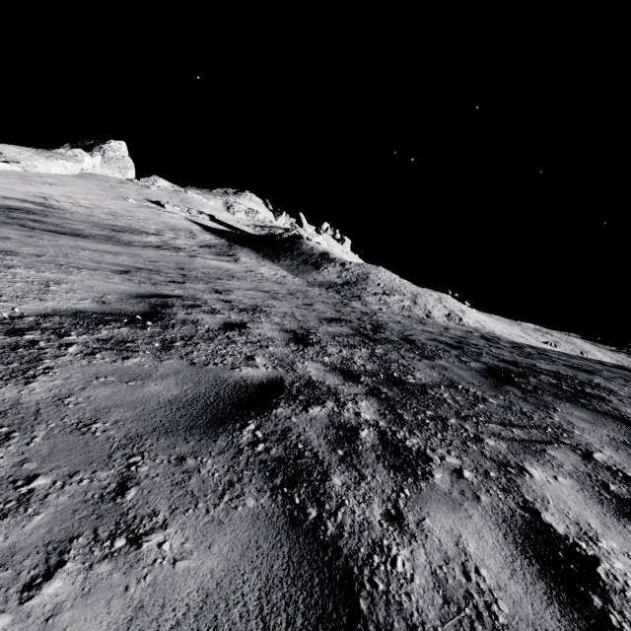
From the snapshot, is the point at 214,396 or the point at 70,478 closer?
the point at 70,478

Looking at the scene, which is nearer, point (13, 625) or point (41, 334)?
point (13, 625)

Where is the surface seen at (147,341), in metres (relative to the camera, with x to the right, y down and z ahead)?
(-1.71, 0.27, 3.21)

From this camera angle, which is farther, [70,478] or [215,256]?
[215,256]

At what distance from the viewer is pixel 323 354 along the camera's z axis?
427cm

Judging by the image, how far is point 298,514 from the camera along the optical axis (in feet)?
4.60

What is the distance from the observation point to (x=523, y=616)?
1.16 metres

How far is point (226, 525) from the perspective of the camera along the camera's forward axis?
4.17 ft

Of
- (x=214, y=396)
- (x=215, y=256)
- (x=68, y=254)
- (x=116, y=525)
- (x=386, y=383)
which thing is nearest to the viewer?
(x=116, y=525)

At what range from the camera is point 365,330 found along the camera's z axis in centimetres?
744

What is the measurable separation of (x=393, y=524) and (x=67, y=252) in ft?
31.9

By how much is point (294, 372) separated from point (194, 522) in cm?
202

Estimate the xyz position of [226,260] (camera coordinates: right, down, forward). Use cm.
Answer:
(-572, -351, 2022)

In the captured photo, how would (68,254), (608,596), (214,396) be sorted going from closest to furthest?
(608,596) → (214,396) → (68,254)

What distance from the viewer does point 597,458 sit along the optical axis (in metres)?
2.50

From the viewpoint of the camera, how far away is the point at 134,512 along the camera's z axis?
4.12ft

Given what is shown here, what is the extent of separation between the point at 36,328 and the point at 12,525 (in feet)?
8.25

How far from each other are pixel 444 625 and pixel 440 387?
2.59 m

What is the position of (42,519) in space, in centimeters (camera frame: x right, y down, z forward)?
(-100, 74, 115)

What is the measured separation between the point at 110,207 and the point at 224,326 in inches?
1127

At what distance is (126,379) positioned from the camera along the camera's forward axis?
92.0 inches

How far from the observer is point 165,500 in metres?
1.34

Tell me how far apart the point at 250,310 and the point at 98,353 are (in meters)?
3.85
